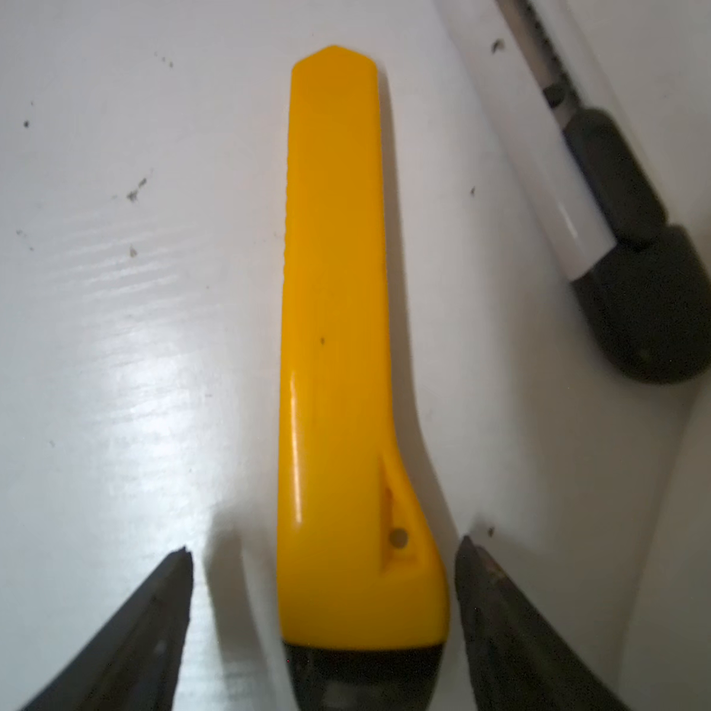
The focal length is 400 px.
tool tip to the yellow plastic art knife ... 0.5 inches
